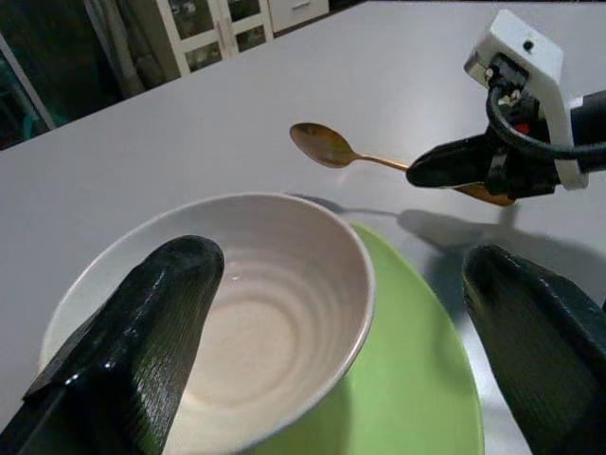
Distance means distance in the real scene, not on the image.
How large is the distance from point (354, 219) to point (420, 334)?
0.392ft

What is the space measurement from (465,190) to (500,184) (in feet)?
0.158

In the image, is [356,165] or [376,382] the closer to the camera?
[376,382]

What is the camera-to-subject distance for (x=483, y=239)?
0.914ft

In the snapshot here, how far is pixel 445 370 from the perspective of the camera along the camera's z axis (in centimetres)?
20.0

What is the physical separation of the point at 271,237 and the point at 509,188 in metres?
0.152

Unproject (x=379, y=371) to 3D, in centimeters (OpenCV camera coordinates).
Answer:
(3.6, 7.4, 19.9)

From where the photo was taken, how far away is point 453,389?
192 millimetres

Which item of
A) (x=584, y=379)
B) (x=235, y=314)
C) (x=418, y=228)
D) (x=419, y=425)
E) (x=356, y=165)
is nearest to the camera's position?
(x=584, y=379)

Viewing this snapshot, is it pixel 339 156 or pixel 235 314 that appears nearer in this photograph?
pixel 235 314

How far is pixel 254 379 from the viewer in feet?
0.668

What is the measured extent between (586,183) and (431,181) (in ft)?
0.316

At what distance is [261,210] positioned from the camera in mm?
238

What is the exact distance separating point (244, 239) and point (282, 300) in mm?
44

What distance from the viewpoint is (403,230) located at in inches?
11.62

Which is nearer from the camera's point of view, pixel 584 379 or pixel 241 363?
pixel 584 379

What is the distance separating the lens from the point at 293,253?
238 millimetres

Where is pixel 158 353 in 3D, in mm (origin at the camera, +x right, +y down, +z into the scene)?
(-27, 23, 69)

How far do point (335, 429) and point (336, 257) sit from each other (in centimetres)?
8.7

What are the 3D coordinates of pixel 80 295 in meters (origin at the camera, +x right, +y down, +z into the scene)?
(-0.112, 0.034, 0.188)

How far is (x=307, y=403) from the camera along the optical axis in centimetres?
13.5

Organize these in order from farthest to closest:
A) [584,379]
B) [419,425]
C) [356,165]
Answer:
[356,165], [419,425], [584,379]

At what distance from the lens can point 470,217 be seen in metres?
0.298
